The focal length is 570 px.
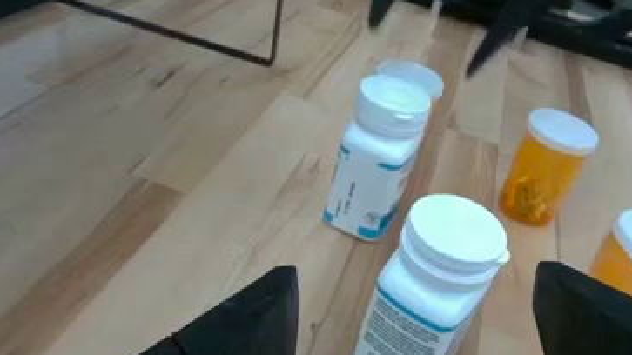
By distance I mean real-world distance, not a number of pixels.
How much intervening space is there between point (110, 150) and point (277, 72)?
6.86 inches

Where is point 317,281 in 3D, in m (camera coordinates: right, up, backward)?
(0.001, -0.054, -0.292)

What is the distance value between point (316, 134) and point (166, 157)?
0.108m

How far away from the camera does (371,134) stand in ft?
0.964

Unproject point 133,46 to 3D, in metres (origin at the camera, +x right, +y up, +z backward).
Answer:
(-0.147, 0.106, -0.473)

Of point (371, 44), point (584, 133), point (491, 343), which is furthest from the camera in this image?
point (371, 44)

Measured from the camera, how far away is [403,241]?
0.214 meters

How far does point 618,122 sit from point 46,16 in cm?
52.8

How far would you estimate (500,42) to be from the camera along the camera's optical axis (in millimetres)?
329

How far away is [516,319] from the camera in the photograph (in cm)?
29.2

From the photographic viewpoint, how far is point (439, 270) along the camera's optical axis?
0.203 m

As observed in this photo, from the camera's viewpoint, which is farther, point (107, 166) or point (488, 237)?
point (107, 166)

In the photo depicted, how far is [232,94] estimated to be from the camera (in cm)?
43.5

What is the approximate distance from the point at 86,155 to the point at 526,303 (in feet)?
0.881

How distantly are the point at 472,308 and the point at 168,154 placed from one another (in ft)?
0.728

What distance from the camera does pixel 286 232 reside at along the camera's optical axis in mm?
318

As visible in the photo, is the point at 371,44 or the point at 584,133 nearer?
the point at 584,133

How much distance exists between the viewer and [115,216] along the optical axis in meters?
0.307

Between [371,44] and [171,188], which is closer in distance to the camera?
[171,188]

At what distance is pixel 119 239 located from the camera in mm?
294

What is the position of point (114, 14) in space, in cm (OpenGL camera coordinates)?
(-17.5, 14.2, -51.2)

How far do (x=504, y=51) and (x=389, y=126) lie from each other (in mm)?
404

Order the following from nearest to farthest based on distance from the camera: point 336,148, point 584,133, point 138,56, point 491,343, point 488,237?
point 488,237 < point 491,343 < point 584,133 < point 336,148 < point 138,56
